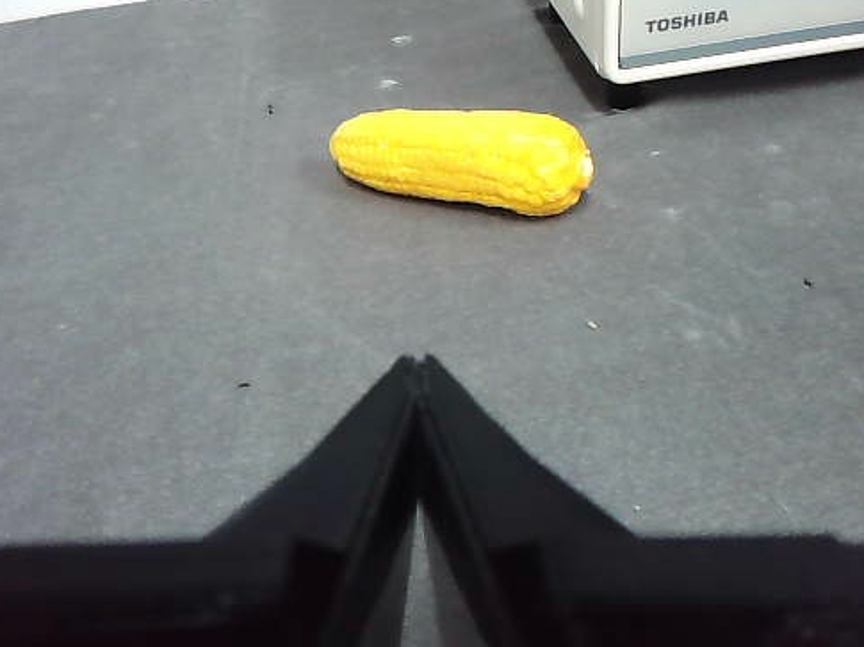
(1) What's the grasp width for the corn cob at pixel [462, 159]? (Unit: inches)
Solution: 1.6 inches.
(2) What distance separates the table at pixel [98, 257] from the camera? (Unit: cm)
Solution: 38.3 centimeters.
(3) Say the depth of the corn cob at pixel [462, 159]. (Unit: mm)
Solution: 359 millimeters.
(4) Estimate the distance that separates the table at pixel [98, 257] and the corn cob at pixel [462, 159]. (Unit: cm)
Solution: 17.8 centimeters.
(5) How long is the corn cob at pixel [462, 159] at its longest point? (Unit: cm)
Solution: 13.1 centimeters.
